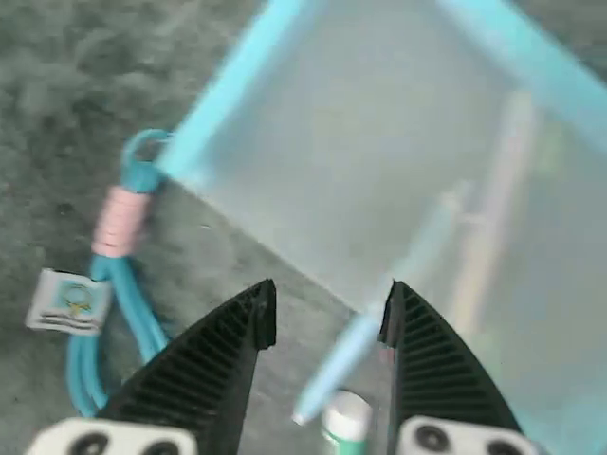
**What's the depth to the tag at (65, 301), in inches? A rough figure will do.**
8 inches.

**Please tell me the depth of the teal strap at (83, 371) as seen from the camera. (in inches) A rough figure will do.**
8 inches.

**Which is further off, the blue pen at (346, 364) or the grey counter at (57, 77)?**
The blue pen.

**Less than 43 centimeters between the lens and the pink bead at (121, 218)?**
Yep.

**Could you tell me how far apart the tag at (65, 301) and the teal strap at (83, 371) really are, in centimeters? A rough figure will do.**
4 centimeters.

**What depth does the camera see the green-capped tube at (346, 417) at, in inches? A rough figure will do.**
8 inches.

